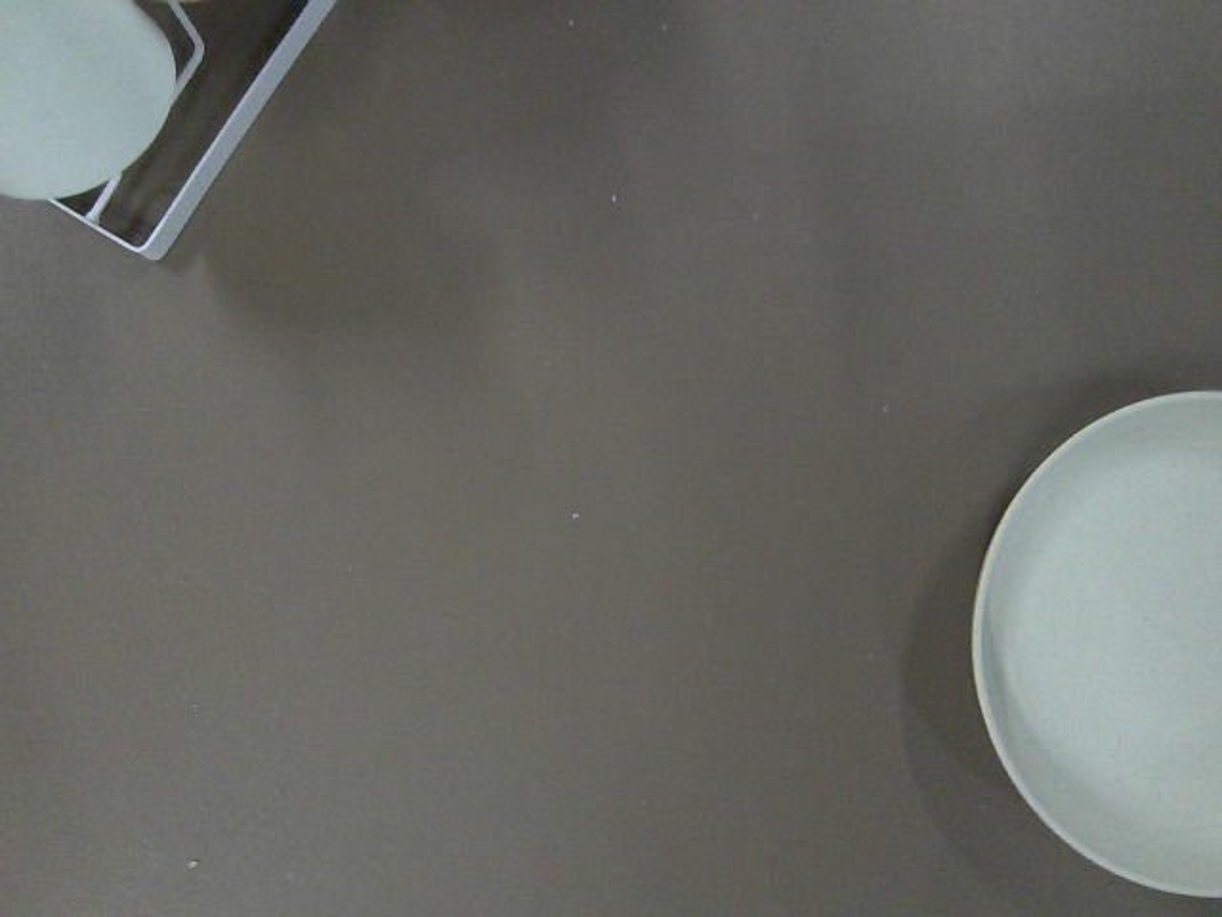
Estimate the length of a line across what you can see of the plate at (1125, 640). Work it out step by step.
True size ≈ 17.8 cm
Opposite edges: (1096, 421), (1096, 864)
Apparent size = 864 - 421 = 443 px
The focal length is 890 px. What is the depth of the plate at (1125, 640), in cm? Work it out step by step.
Distance = focal length * true size / apparent size = 890 * 17.8 / 443 = 35.8 cm
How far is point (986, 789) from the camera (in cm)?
35.9
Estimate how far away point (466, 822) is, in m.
0.348
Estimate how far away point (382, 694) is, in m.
0.347
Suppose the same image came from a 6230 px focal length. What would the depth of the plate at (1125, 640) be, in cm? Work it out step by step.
Distance = focal length * true size / apparent size = 6230 * 17.8 / 443 = 250.3 cm
